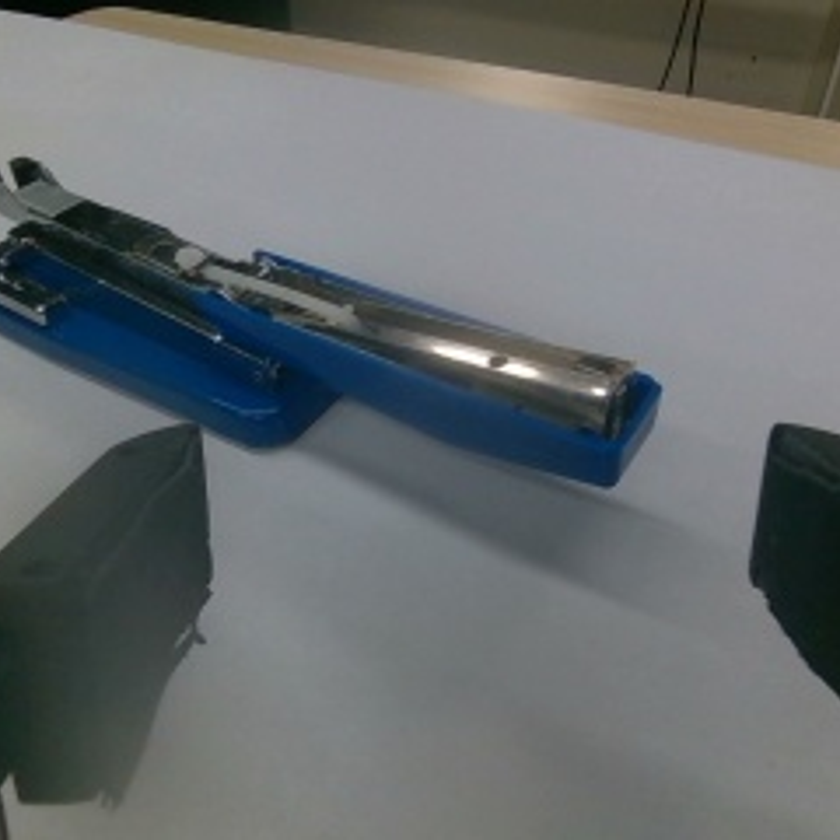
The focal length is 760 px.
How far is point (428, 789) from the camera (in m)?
0.13
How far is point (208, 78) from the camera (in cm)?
39.4
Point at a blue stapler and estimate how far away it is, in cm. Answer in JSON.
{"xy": [239, 341], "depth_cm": 19.3}
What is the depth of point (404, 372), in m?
0.16
